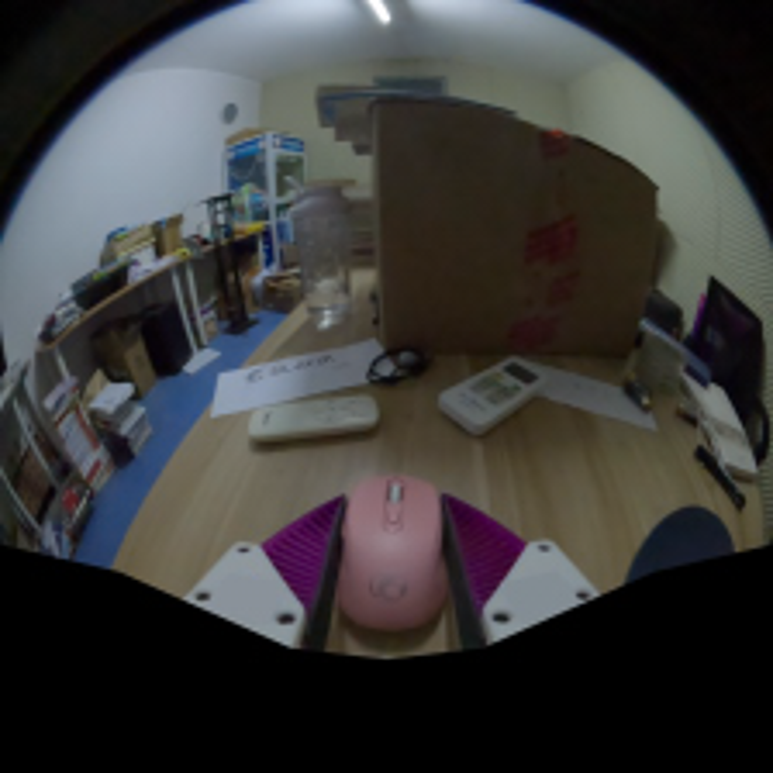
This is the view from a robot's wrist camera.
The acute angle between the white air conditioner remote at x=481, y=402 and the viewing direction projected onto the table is 58 deg.
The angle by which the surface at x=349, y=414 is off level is 2 deg.
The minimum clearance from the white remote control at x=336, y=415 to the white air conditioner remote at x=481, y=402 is 56 mm.
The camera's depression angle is 35 deg.
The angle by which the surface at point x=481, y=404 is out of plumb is 89 deg.
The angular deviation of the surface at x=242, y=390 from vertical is 89 deg.
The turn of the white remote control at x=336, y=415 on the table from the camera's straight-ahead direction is 80 deg.
